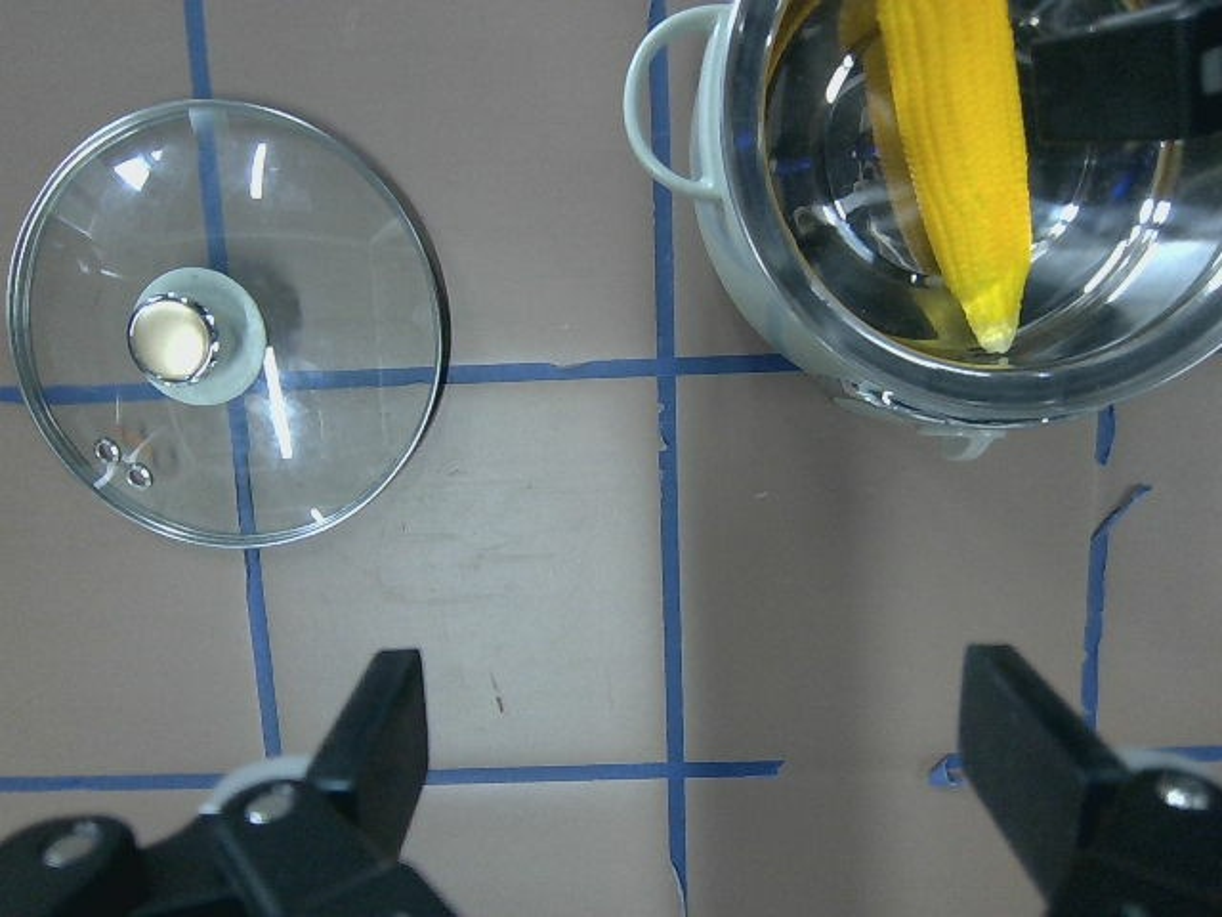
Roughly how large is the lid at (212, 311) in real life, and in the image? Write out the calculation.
Physical size: about 23.7 cm
Endpoints: (63, 163), (385, 484)
Size in pixels = sqrt((385 - 63)^2 + (484 - 163)^2) = 455 px
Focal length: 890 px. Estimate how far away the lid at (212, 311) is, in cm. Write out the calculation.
Depth = focal length * physical size / size in pixels = 890 * 23.7 / 455 = 46.4 cm
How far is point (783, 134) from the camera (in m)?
0.421
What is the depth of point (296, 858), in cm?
9.1
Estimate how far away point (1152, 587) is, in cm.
50.2
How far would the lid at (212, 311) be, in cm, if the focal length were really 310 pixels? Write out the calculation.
Depth = focal length * physical size / size in pixels = 310 * 23.7 / 455 = 16.1 cm
